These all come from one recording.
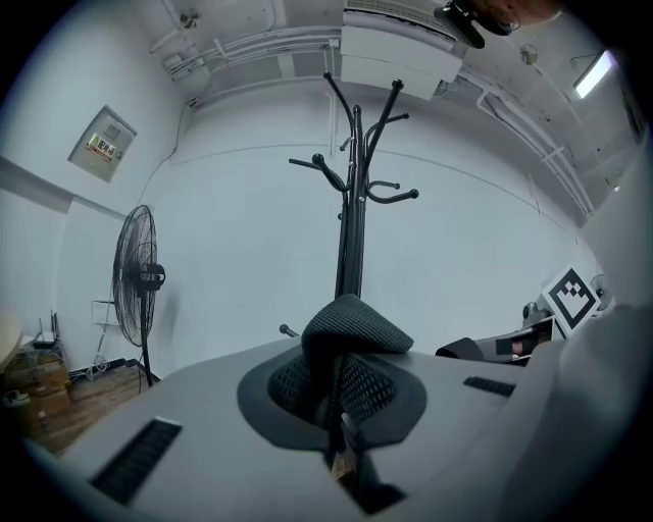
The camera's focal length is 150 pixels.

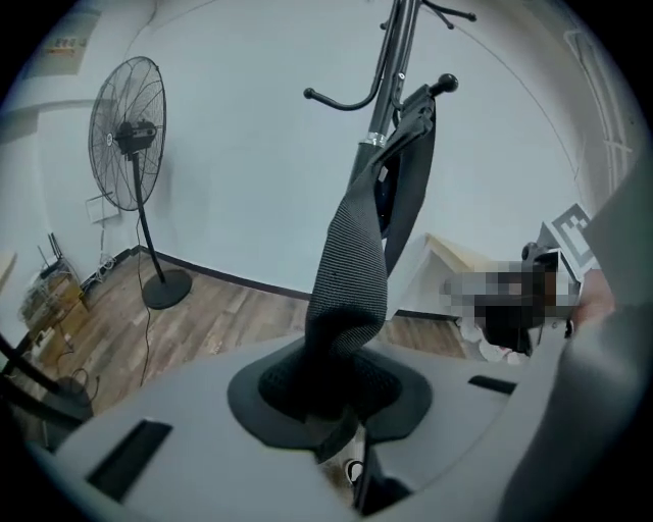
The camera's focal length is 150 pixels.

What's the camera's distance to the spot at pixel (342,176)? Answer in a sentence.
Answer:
I'd estimate 74.1 centimetres.
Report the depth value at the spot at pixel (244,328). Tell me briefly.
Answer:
Looks like 87.8 centimetres.
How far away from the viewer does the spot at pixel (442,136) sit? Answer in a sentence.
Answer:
The camera is 58.5 centimetres from the spot at pixel (442,136).
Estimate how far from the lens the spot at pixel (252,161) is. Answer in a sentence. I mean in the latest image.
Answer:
I'd say 71.2 centimetres.
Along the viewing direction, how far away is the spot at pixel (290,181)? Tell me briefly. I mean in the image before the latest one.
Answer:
99.8 centimetres from the camera.
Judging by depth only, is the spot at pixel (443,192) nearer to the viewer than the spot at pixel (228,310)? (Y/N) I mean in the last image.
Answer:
Y.
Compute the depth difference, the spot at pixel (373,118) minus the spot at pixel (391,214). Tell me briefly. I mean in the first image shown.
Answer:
Roughly 17.4 centimetres farther from the camera.
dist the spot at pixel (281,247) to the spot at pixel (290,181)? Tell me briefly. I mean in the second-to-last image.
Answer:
About 47.4 centimetres apart.
